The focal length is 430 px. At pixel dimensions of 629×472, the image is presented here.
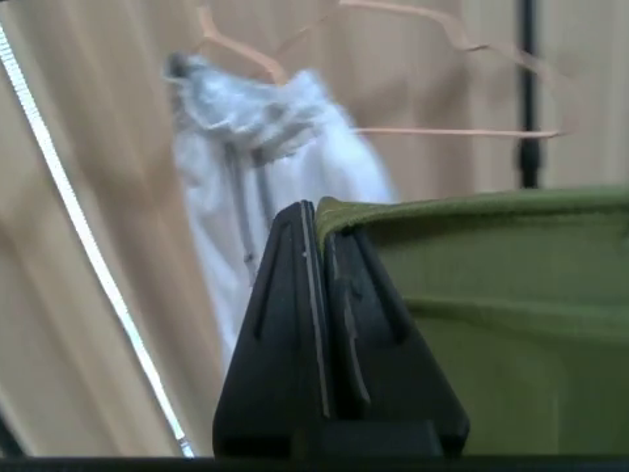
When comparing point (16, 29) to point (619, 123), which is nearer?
point (16, 29)

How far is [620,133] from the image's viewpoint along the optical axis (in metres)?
0.978

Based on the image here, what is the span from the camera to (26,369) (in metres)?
0.661

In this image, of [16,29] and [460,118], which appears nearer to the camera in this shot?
[16,29]

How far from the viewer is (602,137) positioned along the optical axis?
962 mm

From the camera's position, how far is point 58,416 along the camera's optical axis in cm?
71.0

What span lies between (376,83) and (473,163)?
0.266 metres

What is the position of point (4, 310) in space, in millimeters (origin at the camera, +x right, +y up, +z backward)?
(-474, -114, -616)

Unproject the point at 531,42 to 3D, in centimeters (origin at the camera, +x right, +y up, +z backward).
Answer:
(23.7, 21.2, -48.5)

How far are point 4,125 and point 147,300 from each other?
0.335m

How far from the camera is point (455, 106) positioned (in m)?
0.794

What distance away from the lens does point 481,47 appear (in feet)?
2.543

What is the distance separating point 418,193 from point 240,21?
44.4 cm

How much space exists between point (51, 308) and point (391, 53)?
0.684 metres

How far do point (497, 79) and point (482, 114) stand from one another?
0.066 meters

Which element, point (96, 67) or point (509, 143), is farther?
point (509, 143)

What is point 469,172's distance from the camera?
0.856 meters

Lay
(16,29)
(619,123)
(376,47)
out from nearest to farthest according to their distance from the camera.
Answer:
(16,29) → (376,47) → (619,123)

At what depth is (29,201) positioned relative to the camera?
575 mm

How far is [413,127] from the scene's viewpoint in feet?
2.552

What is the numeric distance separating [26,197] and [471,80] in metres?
0.753

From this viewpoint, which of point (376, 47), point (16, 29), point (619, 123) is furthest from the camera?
point (619, 123)

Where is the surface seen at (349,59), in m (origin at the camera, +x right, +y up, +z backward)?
(0.054, 0.283, -0.690)
